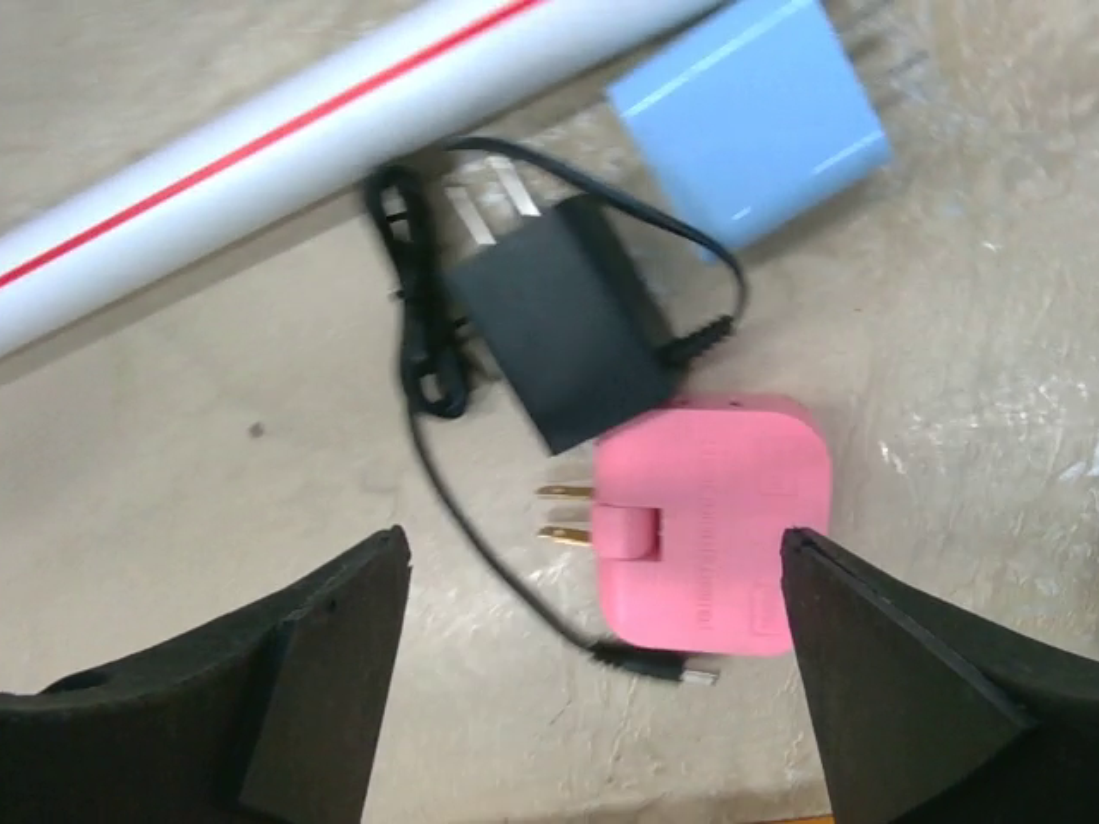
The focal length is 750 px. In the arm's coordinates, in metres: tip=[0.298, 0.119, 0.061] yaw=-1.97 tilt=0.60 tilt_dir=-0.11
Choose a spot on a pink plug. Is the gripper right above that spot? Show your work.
Pink plug: at (711, 479)
Where the gripper would land: (627, 495)
Gap right in the picture ≈ 0.021 m
Gap up in the picture ≈ 0.005 m
Picture right, in the arm's axes = (cos(yaw), sin(yaw)) = (cos(-1.97), sin(-1.97)) = (-0.389, -0.921)
Picture up, in the arm's axes = (-sin(yaw), cos(yaw)) = (0.921, -0.389)
Move = gap right * picture right + gap up * picture up = 0.021 * (-0.389, -0.921) + 0.005 * (0.921, -0.389) = (-0.004, -0.021) m
Goal = tip + move = (0.298, 0.119) + (-0.004, -0.021) = (0.294, 0.098) m
Length of the move = sqrt((-0.004)^2 + (-0.021)^2) = 0.021 m
Lined up (within 0.02 m)? 0.021 >= 0.02, so no
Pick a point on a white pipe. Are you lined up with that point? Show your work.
White pipe: at (467, 55)
Where the gripper would land: (627, 495)
Gap right in the picture ≈ -0.030 m
Gap up in the picture ≈ 0.097 m
Picture right, in the arm's axes = (cos(yaw), sin(yaw)) = (cos(-1.97), sin(-1.97)) = (-0.389, -0.921)
Picture up, in the arm's axes = (-sin(yaw), cos(yaw)) = (0.921, -0.389)
Move = gap right * picture right + gap up * picture up = -0.030 * (-0.389, -0.921) + 0.097 * (0.921, -0.389) = (0.101, -0.010) m
Goal = tip + move = (0.298, 0.119) + (0.101, -0.010) = (0.399, 0.109) m
Length of the move = sqrt(0.101^2 + (-0.010)^2) = 0.101 m
Lined up (within 0.02 m)? 0.101 >= 0.02, so no
